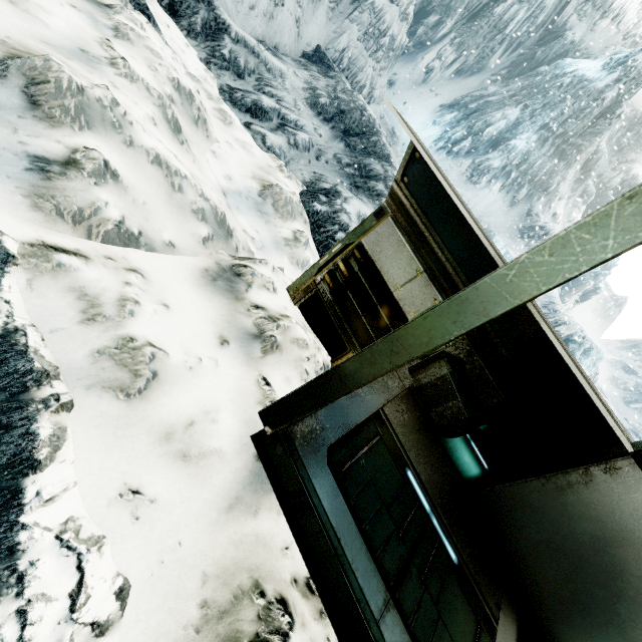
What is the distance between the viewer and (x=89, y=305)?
3348mm

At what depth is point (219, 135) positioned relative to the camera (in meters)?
8.67

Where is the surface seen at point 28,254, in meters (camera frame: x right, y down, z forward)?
(-2.92, -0.67, 3.21)

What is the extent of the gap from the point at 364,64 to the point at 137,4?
1308 centimetres

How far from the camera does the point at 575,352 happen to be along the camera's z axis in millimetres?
25250

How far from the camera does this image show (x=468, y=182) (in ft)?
84.6

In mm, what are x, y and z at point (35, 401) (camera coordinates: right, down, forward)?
(-2336, 661, 2627)

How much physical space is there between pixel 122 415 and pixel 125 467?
0.48 meters

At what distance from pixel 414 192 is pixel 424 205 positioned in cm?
24

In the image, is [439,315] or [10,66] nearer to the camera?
[439,315]

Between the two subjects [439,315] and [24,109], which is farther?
[24,109]

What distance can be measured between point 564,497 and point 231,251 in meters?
6.03

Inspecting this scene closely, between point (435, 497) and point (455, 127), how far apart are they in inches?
1226

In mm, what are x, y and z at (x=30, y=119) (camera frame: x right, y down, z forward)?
(-3568, -2471, 3943)

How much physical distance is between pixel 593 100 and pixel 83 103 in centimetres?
3400

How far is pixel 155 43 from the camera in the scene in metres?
7.68

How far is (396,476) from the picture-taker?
2504 millimetres

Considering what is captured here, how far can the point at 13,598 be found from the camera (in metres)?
1.99

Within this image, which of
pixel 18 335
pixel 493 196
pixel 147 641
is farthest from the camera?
pixel 493 196

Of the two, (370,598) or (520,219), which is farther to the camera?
(520,219)

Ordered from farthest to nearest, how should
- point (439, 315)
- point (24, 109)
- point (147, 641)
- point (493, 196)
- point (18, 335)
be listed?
point (493, 196), point (24, 109), point (18, 335), point (147, 641), point (439, 315)

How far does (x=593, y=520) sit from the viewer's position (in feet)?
8.15

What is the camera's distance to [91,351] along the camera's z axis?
3186 mm
